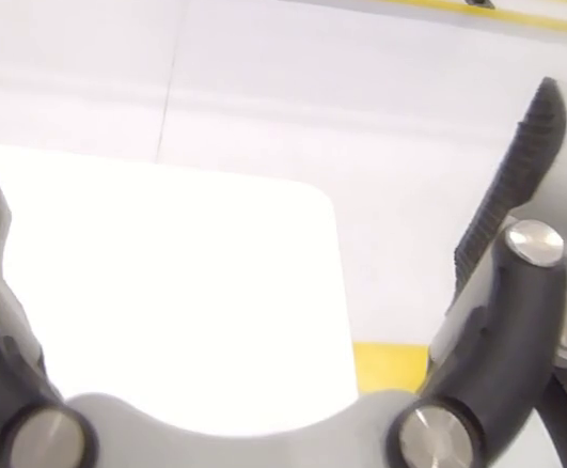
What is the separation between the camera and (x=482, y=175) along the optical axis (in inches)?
58.36

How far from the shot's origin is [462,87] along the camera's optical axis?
1.70 m

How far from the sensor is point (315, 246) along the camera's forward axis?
1.537 feet

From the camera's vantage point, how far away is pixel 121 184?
0.46m

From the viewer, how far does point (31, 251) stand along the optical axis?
0.41 meters

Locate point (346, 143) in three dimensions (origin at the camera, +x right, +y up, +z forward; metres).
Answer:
(0.177, 0.251, 1.447)

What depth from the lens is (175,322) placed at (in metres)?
0.40

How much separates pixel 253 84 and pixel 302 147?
274 mm

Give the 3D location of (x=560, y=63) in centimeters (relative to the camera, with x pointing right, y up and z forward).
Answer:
(106.8, 63.7, 190.3)

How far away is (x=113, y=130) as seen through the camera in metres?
1.30

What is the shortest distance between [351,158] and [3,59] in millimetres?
1035

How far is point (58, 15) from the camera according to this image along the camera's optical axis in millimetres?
1509

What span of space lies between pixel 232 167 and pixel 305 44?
62.2 centimetres

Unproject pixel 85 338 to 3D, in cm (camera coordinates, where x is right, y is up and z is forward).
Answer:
(-13.9, -7.2, 38.3)

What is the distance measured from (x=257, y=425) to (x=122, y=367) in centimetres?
9.9

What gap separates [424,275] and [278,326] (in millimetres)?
912

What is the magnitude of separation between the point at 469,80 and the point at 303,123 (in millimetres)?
675

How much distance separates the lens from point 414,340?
1179 mm
